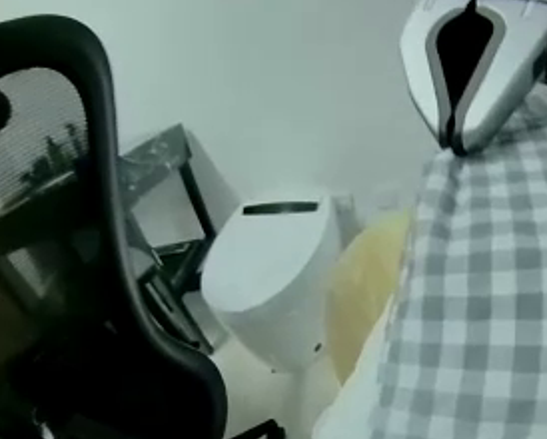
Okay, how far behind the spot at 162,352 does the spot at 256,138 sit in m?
0.835

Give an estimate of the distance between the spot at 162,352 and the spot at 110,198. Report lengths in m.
0.250

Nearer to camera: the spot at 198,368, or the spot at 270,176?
spot at 198,368

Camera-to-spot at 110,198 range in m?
0.319

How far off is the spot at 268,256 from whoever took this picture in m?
0.951

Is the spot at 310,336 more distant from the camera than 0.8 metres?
Yes.

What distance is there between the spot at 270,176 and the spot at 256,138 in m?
0.164

